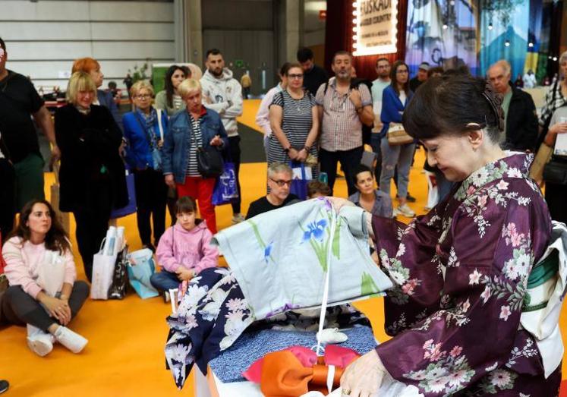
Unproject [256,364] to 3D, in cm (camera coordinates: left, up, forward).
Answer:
(6, -41, 150)

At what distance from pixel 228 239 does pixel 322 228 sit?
255mm

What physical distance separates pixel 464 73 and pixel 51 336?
269 cm

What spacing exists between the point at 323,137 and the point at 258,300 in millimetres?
3520

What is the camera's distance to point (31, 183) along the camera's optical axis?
3.78 m

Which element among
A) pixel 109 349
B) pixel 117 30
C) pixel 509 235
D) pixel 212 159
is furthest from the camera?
pixel 117 30

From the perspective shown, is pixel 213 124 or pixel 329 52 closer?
pixel 213 124

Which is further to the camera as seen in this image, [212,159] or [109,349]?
[212,159]

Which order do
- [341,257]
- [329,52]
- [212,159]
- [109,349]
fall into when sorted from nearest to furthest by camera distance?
[341,257]
[109,349]
[212,159]
[329,52]

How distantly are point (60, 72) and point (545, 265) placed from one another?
722 inches

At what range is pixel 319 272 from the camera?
154cm

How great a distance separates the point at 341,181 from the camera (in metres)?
7.23

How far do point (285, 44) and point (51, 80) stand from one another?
7.24 m

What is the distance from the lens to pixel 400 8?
37.7 ft

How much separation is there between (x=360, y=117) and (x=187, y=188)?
4.90 feet

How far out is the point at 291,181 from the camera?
4.27m

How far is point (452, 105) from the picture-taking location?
4.03ft

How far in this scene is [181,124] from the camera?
4395mm

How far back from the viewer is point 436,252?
1426mm

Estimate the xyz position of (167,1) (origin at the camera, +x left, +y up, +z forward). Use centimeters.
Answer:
(348, 591, 1839)

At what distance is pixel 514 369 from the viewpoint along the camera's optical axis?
126cm

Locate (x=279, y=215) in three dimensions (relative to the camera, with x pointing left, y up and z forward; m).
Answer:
(0.01, -0.04, 1.53)

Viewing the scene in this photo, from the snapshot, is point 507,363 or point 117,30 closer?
point 507,363
